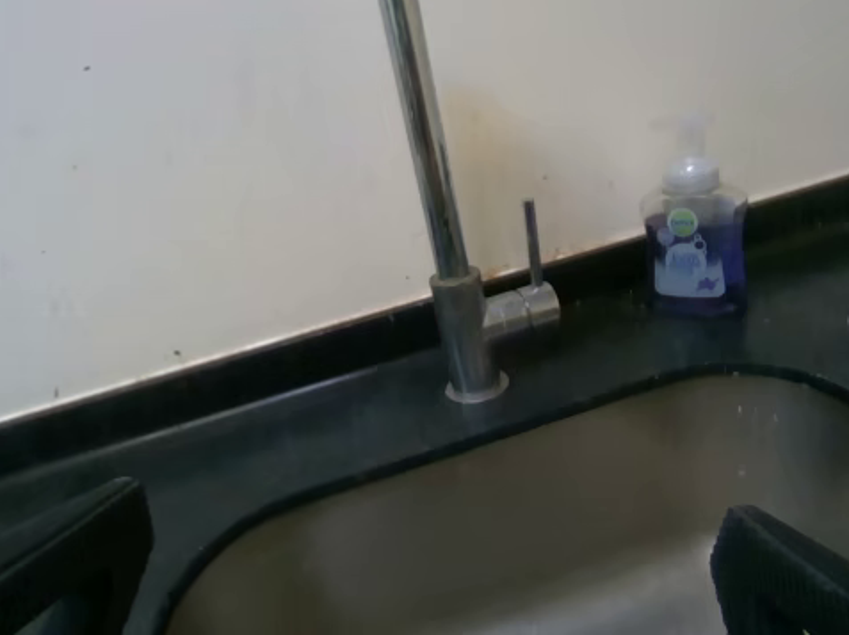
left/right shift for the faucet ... right by 1.2 inches
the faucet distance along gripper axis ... 12.2 inches
